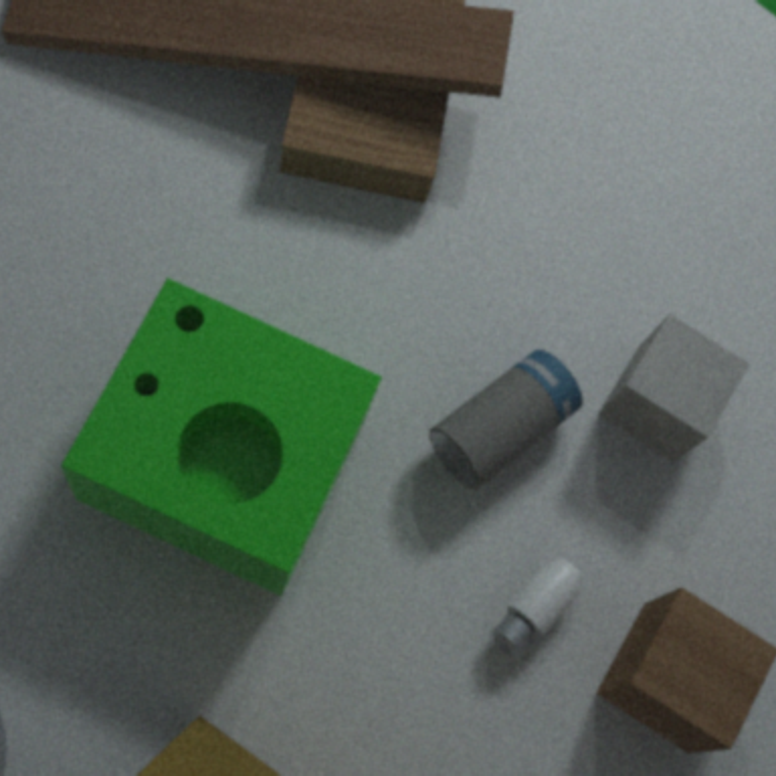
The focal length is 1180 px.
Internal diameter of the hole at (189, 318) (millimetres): 12
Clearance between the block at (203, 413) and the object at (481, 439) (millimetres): 27
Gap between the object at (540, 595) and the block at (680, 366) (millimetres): 71
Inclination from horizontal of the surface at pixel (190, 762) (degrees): 74
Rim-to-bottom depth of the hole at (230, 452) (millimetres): 20
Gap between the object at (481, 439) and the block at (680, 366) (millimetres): 13
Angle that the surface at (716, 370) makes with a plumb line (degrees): 90
